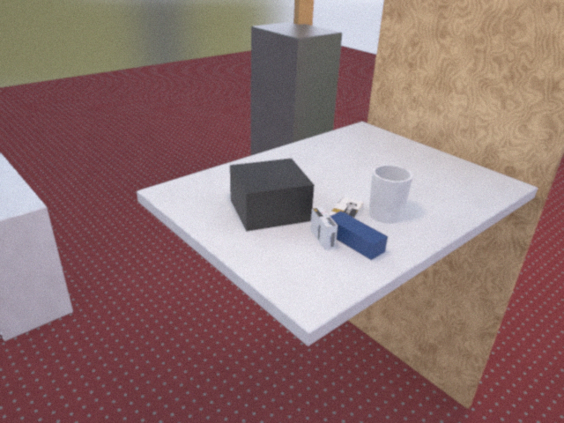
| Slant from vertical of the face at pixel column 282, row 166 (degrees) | 90 |
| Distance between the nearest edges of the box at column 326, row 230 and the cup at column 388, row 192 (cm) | 12.1 |
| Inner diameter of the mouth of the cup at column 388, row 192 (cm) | 7.1 |
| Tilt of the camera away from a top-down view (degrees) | 59 |
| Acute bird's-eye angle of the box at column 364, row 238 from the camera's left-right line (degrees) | 48 |
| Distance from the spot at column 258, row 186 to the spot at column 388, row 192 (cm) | 25.9 |
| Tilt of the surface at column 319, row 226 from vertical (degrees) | 0 |
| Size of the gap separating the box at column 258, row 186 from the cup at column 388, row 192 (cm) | 12.5 |
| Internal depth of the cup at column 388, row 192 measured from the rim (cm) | 9.1 |
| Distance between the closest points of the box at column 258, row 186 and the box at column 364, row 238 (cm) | 4.8 |
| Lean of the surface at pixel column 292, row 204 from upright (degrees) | 0 |
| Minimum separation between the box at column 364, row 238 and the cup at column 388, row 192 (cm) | 7.5 |
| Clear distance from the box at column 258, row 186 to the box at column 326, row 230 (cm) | 3.2 |
